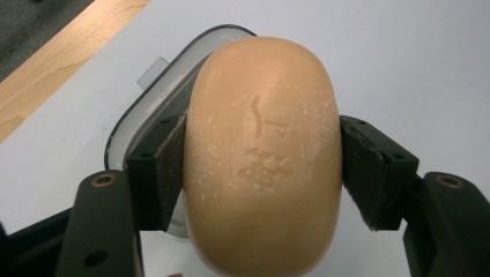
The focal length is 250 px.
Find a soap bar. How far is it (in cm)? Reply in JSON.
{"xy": [262, 151], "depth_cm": 8.1}
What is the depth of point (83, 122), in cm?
20.0
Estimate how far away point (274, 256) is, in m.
0.082
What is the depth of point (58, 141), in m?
0.196
